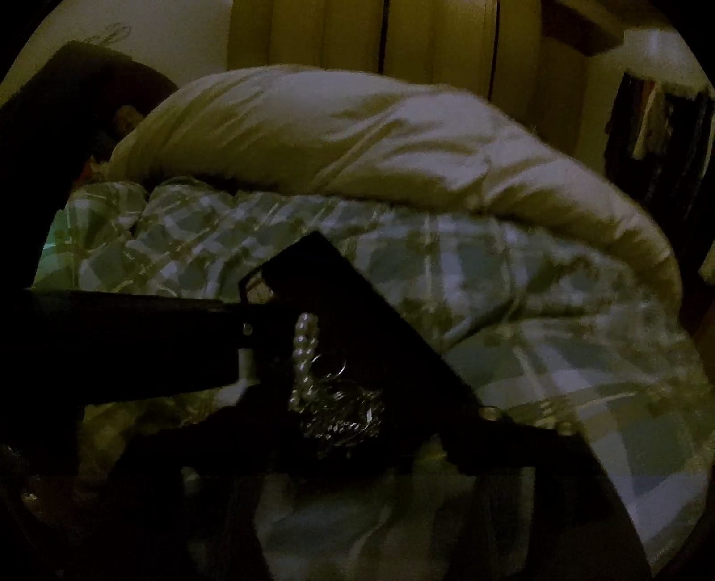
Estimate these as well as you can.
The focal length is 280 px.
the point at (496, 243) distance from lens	11.4 inches
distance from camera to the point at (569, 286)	10.8 inches
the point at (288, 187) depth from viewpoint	20.8 inches
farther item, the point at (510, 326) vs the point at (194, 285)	the point at (194, 285)
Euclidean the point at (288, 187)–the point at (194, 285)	12.9 inches
